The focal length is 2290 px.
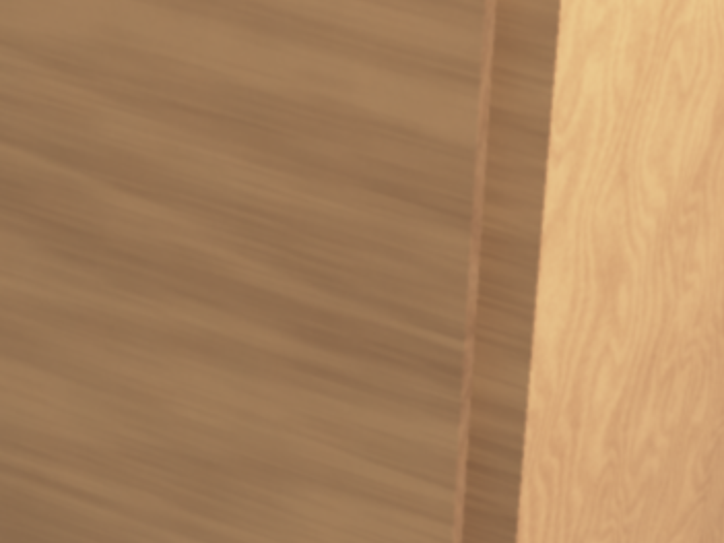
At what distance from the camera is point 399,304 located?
0.295 metres

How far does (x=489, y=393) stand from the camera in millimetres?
301

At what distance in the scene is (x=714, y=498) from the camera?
1.480ft

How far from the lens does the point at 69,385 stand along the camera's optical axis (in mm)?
331

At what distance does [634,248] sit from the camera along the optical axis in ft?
1.082

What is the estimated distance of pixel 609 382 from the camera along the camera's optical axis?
0.339 m

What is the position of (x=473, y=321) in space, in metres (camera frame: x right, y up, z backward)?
(0.014, -0.006, -0.294)

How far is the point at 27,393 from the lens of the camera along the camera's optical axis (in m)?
0.336

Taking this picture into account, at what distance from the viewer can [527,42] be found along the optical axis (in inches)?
10.55

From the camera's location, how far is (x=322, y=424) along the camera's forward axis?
1.026ft
